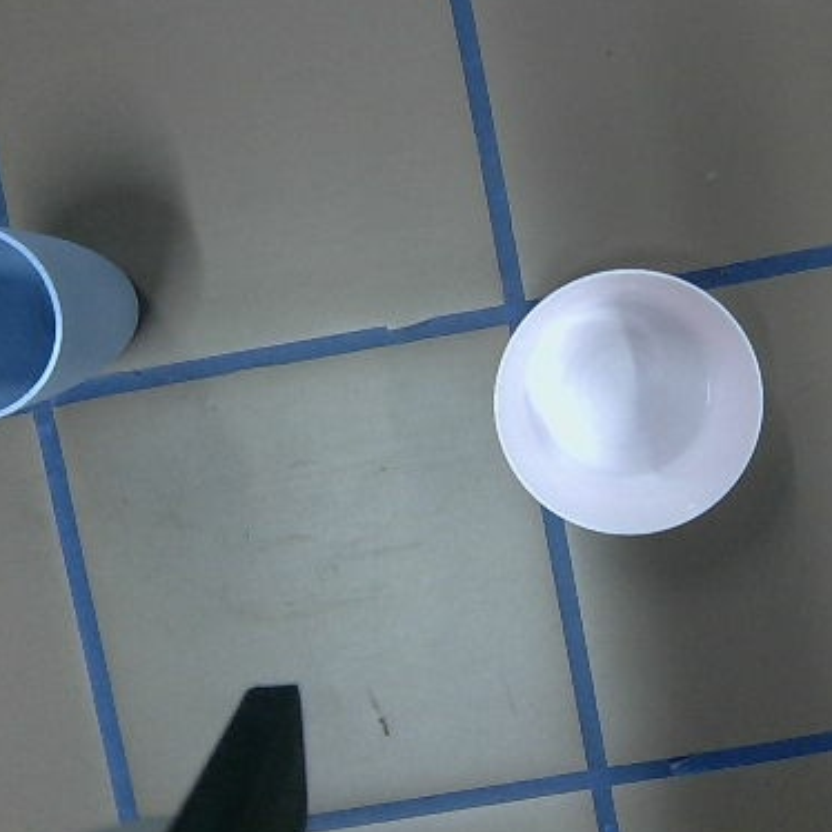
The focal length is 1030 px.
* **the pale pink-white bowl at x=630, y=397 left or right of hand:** right
